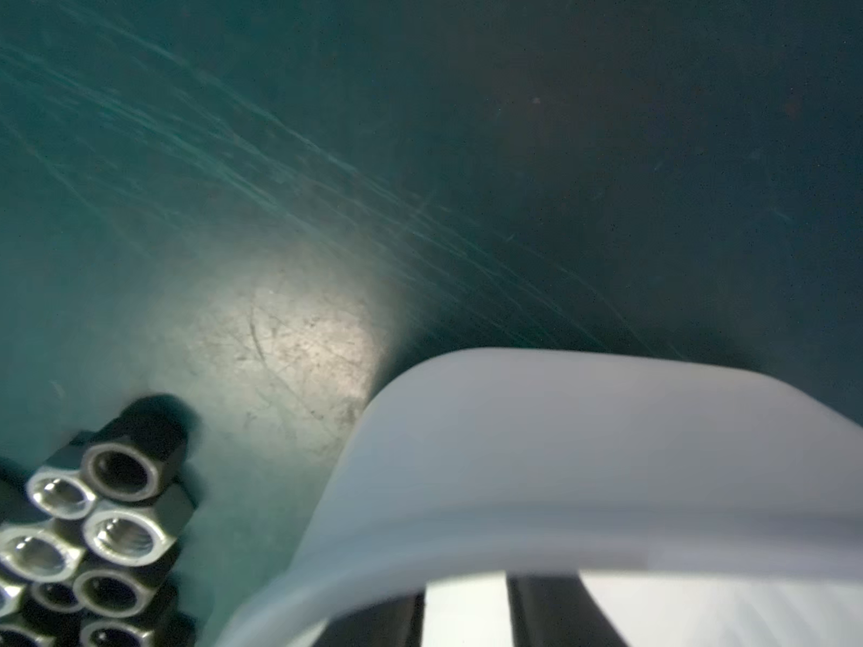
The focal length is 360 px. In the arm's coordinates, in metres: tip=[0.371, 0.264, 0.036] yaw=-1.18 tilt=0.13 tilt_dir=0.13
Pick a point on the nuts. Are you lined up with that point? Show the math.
Nuts: at (52, 538)
Going straight down, the gripper lands at: (455, 462)
Gap right in the picture ≈ -0.123 m
Gap up in the picture ≈ -0.017 m
Picture right, in the arm's axes = (cos(yaw), sin(yaw)) = (cos(-1.18), sin(-1.18)) = (0.381, -0.925)
Picture up, in the arm's axes = (-sin(yaw), cos(yaw)) = (0.925, 0.381)
Move = gap right × picture right + gap up × picture up = -0.123 × (0.381, -0.925) + (-0.017) × (0.925, 0.381) = (-0.063, 0.107) m
Goal = tip + move = (0.371, 0.264) + (-0.063, 0.107) = (0.308, 0.371) m
Distance to move = √((-0.063)² + 0.107²) = 0.124 m
Lined up (within 0.02 m)? 0.124 ≥ 0.02, so no
